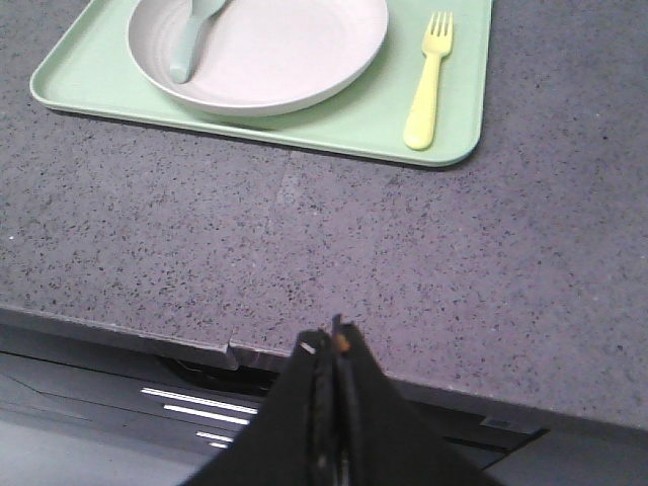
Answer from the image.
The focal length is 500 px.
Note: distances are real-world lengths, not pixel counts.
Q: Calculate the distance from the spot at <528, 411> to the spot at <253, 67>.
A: 343 mm.
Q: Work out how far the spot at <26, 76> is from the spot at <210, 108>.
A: 197 mm.
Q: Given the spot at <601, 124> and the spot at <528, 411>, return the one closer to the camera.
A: The spot at <528, 411>.
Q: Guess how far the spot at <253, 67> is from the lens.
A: 443 mm.
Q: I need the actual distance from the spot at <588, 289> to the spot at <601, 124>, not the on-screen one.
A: 150 mm.
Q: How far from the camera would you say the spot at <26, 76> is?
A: 452 mm.
